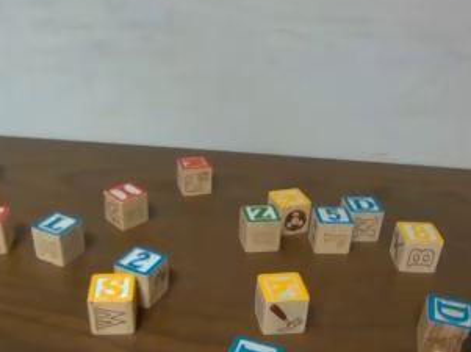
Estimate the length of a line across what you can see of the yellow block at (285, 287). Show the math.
Actual size ≈ 2.9 cm
Edges: (260, 287), (304, 287)
Size in pixels = 304 - 260 = 44 px
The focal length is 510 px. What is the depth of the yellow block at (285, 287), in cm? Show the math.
Depth = focal length * actual size / size in pixels = 510 * 2.9 / 44 = 33.6 cm
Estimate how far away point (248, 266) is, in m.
0.416
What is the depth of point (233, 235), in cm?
45.6
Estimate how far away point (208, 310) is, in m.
0.370
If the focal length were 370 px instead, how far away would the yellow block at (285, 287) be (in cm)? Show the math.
Depth = focal length * actual size / size in pixels = 370 * 2.9 / 44 = 24.4 cm
